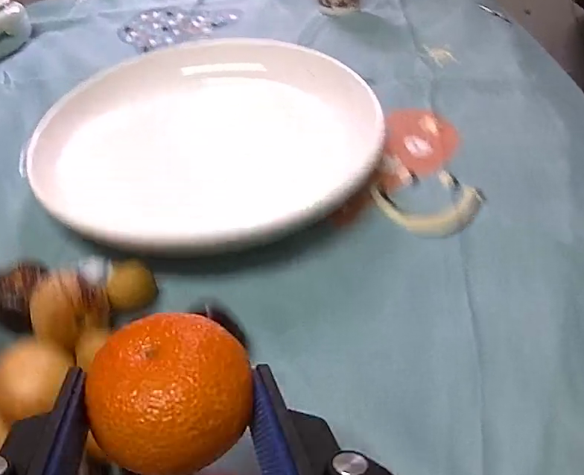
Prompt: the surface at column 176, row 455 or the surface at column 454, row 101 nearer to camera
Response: The surface at column 176, row 455

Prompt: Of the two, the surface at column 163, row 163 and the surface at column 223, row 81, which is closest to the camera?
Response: The surface at column 163, row 163

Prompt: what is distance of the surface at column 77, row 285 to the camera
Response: 20.5 centimeters

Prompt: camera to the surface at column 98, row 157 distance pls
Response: 32.4 centimeters

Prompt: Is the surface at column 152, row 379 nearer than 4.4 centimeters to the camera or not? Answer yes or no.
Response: No

